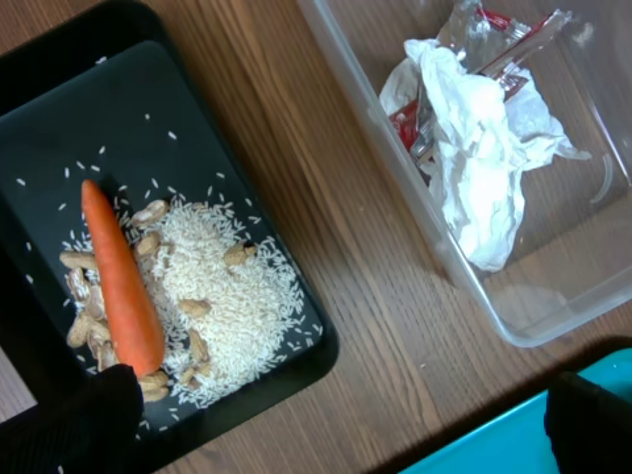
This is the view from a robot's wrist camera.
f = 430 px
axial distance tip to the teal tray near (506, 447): 155 millimetres
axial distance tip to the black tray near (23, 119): 226 millimetres
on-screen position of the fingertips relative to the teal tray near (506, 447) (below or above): above
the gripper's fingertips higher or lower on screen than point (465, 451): higher
